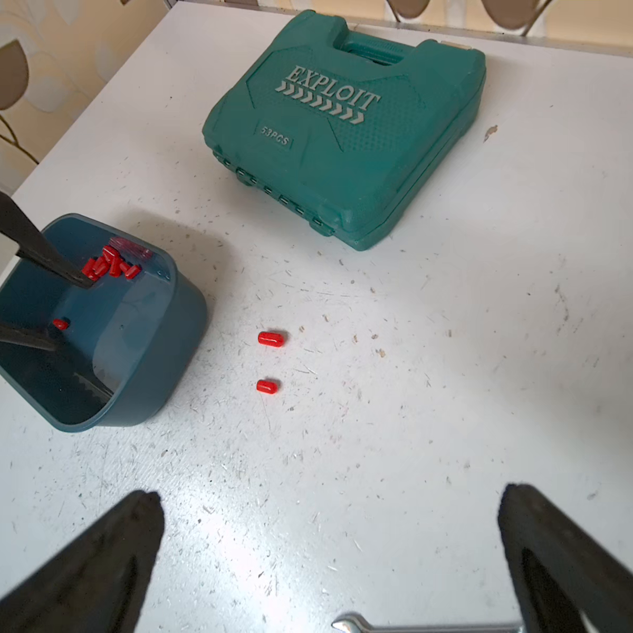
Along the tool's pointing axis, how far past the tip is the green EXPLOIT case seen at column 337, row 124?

29.9 cm

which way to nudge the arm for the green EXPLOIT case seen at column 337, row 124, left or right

right

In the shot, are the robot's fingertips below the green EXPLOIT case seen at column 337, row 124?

yes

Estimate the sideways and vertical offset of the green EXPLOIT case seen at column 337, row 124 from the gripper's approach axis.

right 1.1 cm, up 8.5 cm

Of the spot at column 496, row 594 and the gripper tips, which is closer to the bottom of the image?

the spot at column 496, row 594

